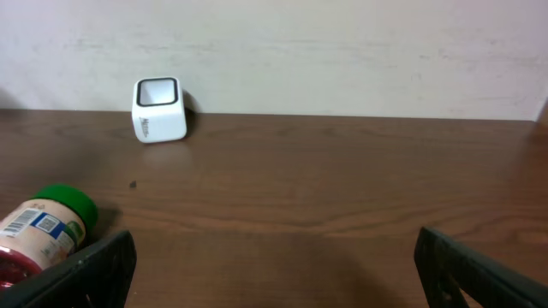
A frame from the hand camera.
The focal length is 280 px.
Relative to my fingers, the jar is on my left.
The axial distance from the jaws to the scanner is 39.0 cm.
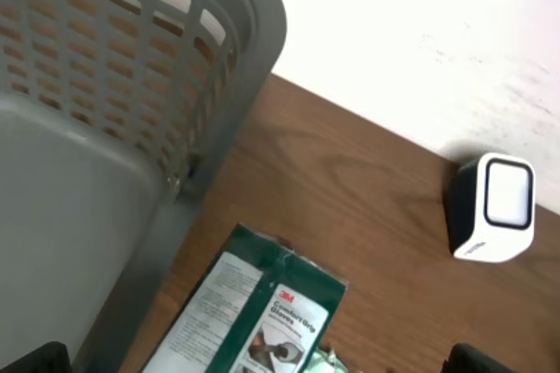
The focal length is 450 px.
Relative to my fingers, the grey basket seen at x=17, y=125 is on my left.
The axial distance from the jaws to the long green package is 25.1 cm.
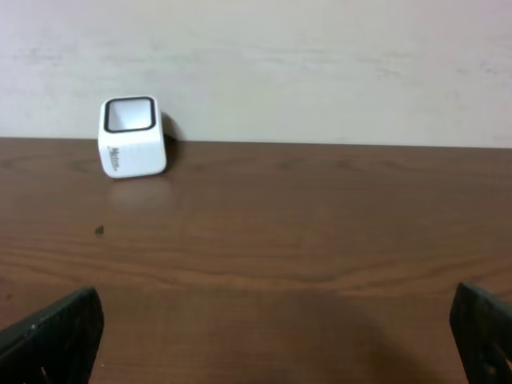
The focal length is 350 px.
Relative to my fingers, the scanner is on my left.
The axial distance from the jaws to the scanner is 39.0 cm.
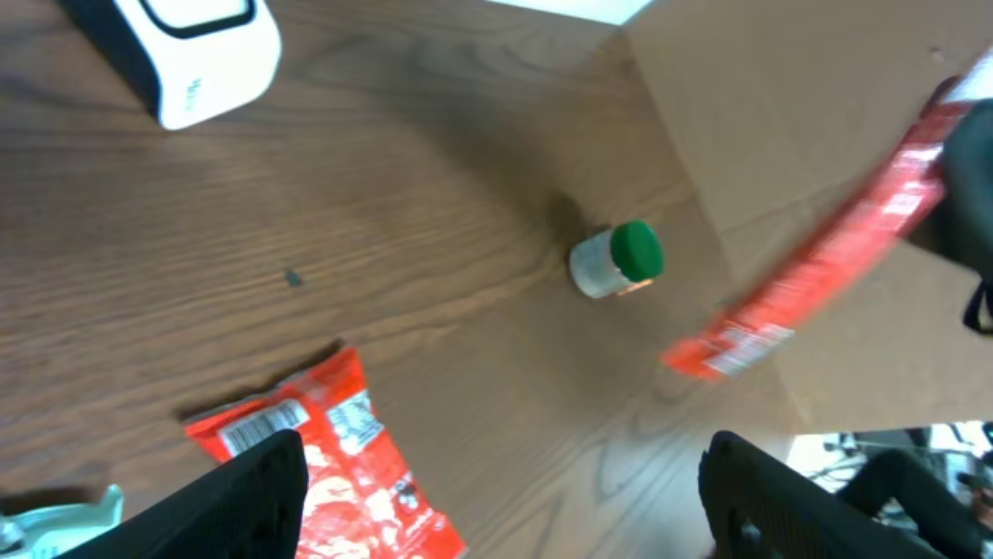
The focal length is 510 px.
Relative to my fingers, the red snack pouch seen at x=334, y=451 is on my left.
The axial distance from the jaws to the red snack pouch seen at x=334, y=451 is 15.5 cm.
